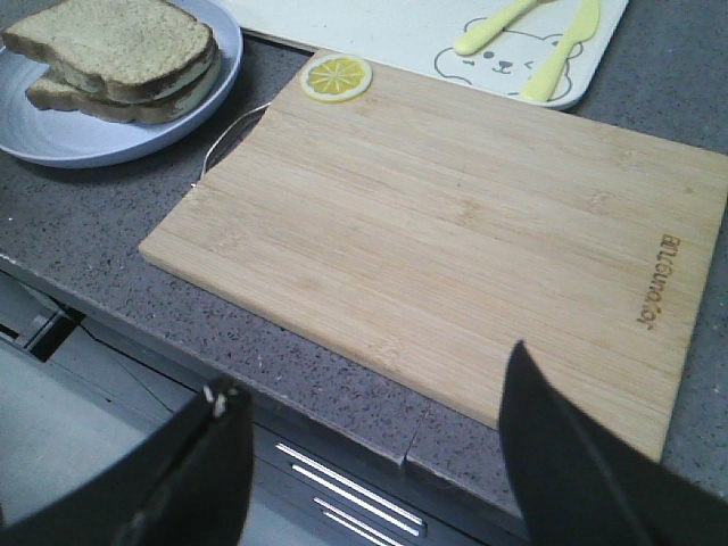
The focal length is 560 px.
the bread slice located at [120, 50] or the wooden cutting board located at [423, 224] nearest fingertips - the wooden cutting board
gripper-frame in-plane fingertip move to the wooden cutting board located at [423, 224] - right 0.037 m, down 0.036 m
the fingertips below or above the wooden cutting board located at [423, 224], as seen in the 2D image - below
